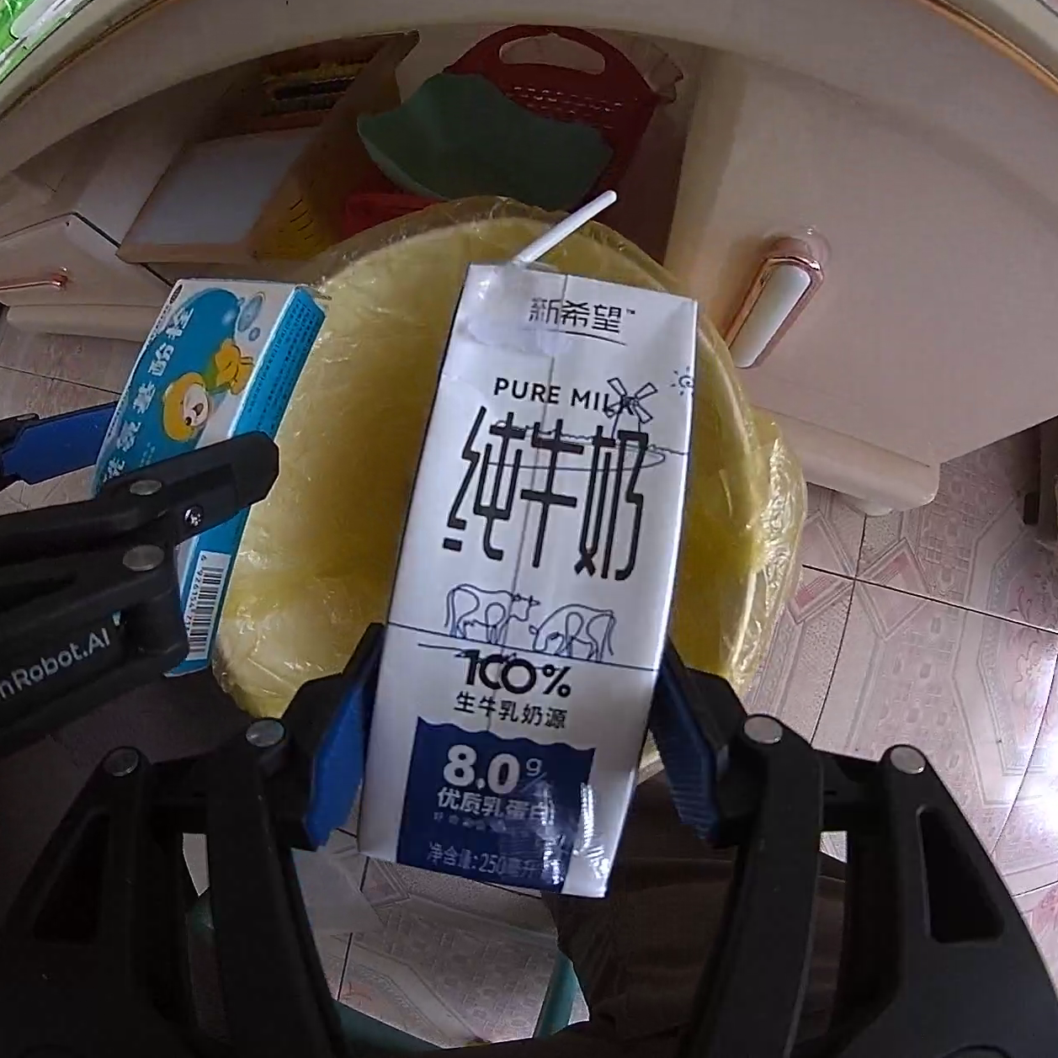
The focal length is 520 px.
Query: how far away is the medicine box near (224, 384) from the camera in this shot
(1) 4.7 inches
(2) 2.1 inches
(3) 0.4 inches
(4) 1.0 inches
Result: 1
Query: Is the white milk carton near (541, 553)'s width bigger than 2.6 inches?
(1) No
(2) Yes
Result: 1
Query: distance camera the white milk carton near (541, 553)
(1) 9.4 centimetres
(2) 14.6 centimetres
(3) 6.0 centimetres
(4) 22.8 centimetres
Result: 1
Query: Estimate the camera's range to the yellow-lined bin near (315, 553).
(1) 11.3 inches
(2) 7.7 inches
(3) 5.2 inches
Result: 1
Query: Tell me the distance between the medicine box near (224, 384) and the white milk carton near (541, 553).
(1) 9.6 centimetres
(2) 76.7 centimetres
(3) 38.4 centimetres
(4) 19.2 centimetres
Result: 1
